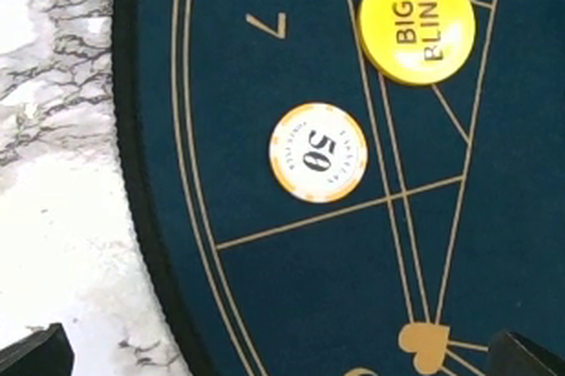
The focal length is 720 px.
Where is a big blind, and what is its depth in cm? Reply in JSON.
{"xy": [421, 24], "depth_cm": 29.5}
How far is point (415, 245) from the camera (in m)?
0.30
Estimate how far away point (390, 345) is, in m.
0.30
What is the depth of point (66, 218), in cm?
27.3
